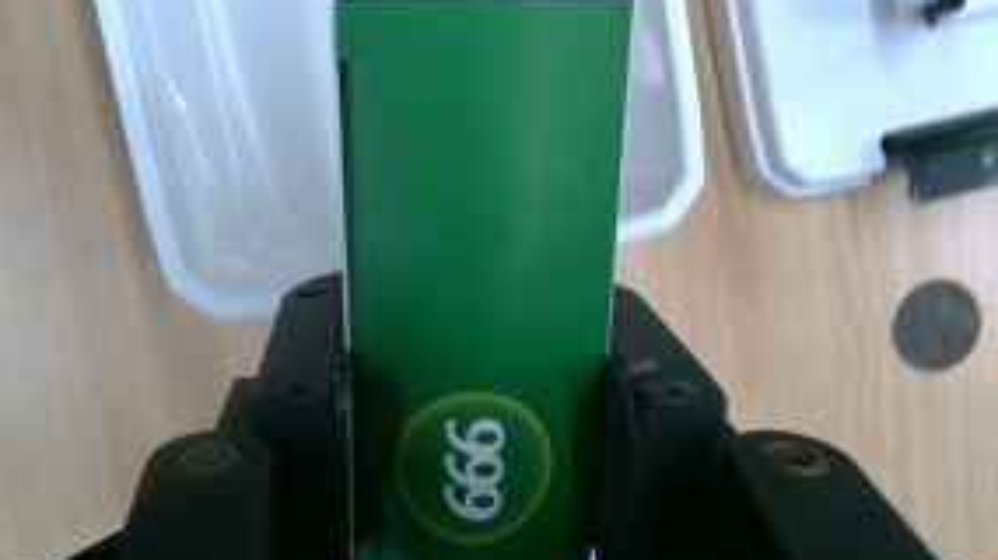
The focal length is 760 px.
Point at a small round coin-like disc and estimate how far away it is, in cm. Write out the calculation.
Pixel: (940, 327)
Edge pixels: (936, 278), (936, 369)
Apparent size = 369 − 278 = 91 px
Physical size ≈ 4.9 cm
Distance from the camera = focal length × physical size ÷ apparent size = 760 × 4.9 ÷ 91 = 40.9 cm
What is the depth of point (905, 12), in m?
0.35
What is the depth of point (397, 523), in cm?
9.0
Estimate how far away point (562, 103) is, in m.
0.08
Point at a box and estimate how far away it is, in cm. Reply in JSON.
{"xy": [477, 229], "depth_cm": 8.1}
